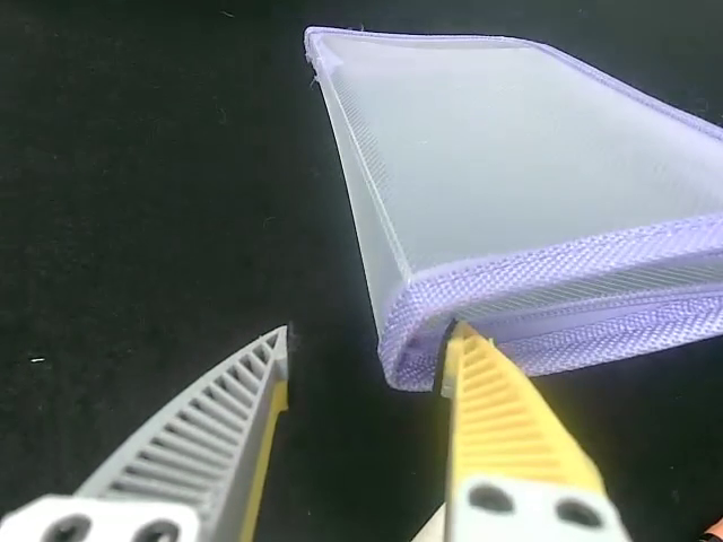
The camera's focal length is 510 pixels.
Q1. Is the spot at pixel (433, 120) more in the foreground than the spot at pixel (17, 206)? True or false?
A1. False

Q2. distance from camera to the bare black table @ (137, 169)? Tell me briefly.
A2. The depth is 0.25 m.

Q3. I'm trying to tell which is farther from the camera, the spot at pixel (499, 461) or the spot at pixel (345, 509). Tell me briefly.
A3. The spot at pixel (345, 509) is more distant.

